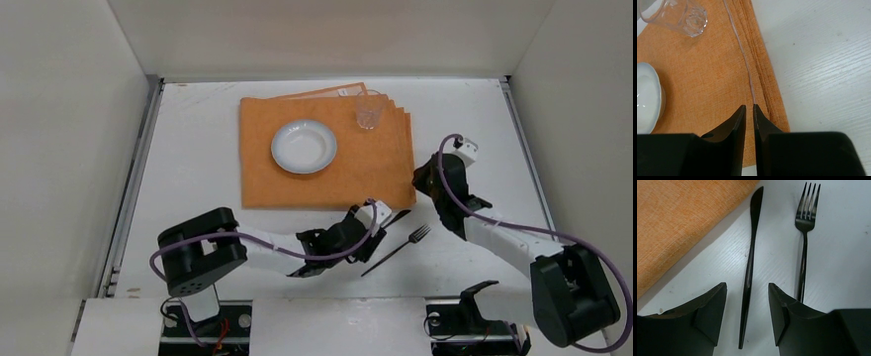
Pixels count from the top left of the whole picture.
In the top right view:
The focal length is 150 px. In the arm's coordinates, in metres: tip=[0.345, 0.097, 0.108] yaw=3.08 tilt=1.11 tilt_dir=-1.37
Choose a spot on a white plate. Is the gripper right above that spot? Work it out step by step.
White plate: pixel (646, 95)
Where the gripper would land: (776, 109)
Gap right in the image ≈ -0.319 m
Gap up in the image ≈ 0.040 m
Image right, in the arm's axes = (cos(yaw), sin(yaw)) = (cos(3.08), sin(3.08)) = (-0.998, 0.062)
Image up, in the arm's axes = (-sin(yaw), cos(yaw)) = (-0.062, -0.998)
Move = gap right * image right + gap up * image up = -0.319 * (-0.998, 0.062) + 0.040 * (-0.062, -0.998) = (0.316, -0.060) m
Goal = tip + move = (0.345, 0.097) + (0.316, -0.060) = (0.661, 0.037) m
Length of the move = sqrt(0.316^2 + (-0.060)^2) = 0.322 m
Lined up (within 0.02 m)? 0.322 >= 0.02, so no
